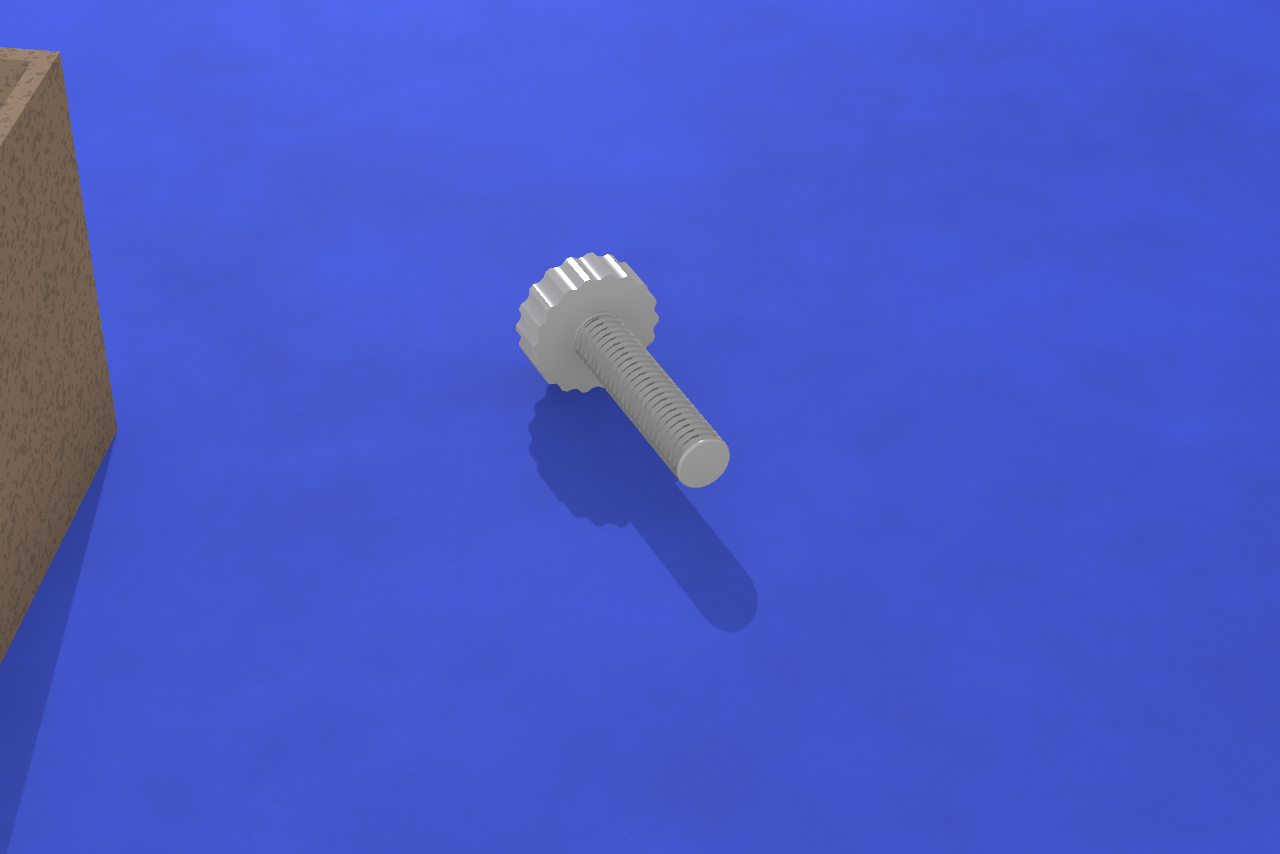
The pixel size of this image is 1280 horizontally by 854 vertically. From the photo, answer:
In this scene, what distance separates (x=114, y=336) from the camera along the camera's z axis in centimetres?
81.6

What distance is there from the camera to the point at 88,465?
0.759 m

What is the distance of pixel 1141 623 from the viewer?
2.345ft

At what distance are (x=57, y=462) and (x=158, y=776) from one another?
0.102m

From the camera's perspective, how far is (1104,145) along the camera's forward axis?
2.934ft

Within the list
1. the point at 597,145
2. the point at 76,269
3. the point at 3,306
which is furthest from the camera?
the point at 597,145

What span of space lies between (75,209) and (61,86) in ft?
0.115

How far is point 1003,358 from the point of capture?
805 millimetres

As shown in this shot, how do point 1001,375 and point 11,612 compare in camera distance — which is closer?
point 11,612

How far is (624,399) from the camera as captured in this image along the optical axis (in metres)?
0.757

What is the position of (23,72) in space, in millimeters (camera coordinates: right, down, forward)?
(-154, -89, 707)

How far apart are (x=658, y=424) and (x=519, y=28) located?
0.256 metres

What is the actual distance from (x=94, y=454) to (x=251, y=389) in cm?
5.3

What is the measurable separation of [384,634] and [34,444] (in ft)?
0.332

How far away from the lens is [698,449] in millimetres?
732

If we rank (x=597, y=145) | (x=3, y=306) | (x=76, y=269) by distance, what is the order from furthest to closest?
1. (x=597, y=145)
2. (x=76, y=269)
3. (x=3, y=306)

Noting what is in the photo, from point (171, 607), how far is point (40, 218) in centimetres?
10.4

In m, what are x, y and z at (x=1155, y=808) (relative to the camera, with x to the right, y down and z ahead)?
(0.121, 0.090, 0.663)

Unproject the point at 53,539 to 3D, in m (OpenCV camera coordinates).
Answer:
(-0.153, 0.029, 0.737)

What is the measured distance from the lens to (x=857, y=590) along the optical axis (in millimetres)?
726

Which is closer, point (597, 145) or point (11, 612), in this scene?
point (11, 612)

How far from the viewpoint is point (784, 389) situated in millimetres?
794

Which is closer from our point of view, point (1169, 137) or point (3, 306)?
point (3, 306)
